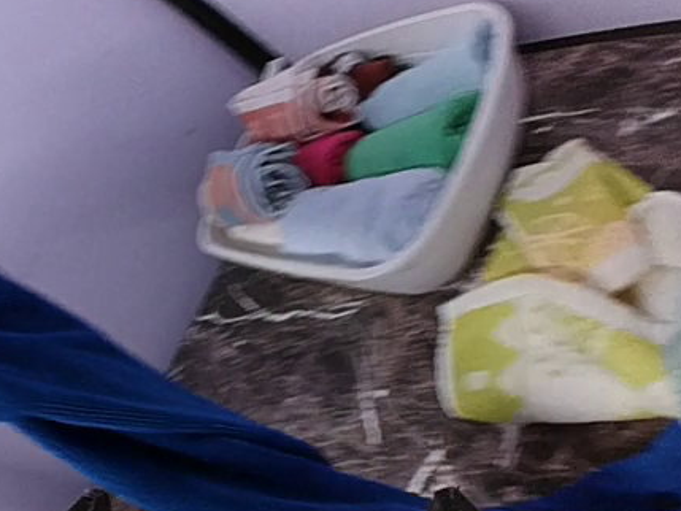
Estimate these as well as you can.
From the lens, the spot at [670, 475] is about 23 cm away.
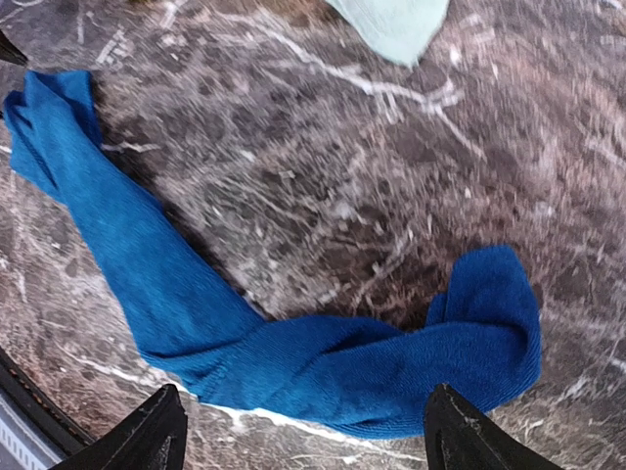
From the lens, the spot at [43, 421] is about 22 cm away.
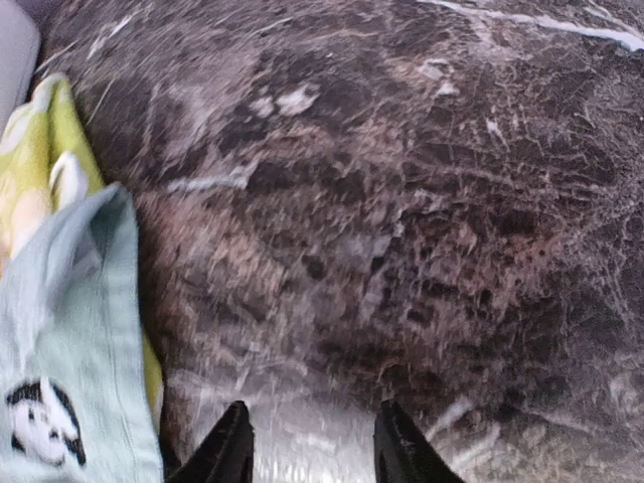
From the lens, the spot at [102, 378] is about 12 cm away.
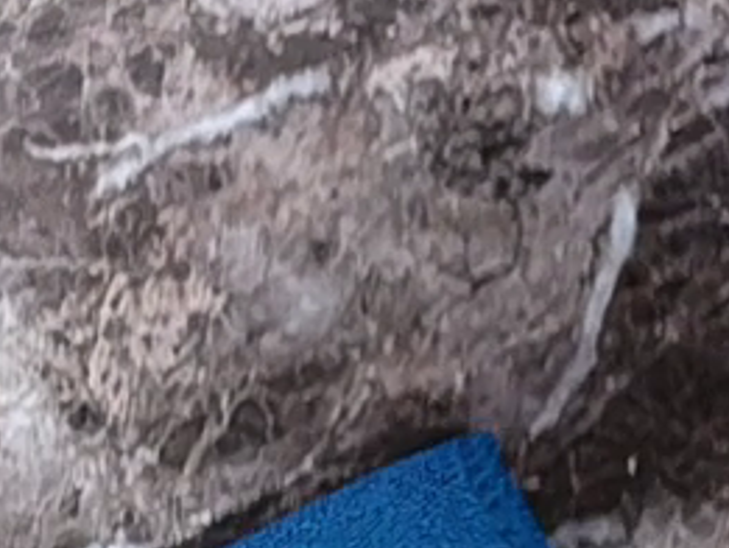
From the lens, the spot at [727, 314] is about 14 cm away.
